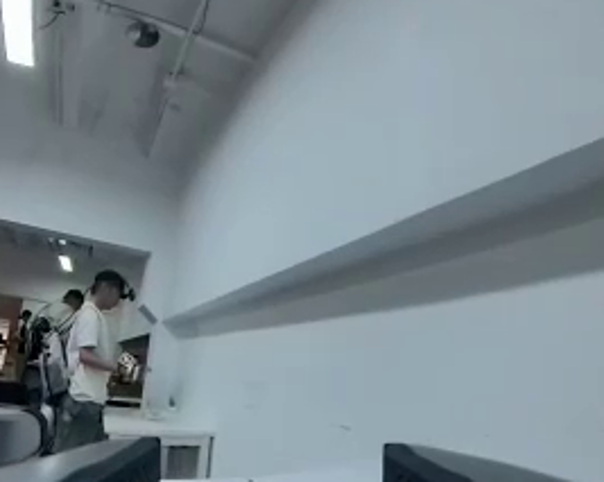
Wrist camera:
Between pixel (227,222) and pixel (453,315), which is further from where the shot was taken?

pixel (227,222)

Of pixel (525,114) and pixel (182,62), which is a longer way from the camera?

pixel (182,62)

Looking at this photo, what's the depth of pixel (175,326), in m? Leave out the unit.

2.75

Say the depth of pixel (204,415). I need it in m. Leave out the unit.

1.87

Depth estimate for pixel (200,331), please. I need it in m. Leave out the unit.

2.28

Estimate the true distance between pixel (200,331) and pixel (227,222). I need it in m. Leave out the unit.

0.94

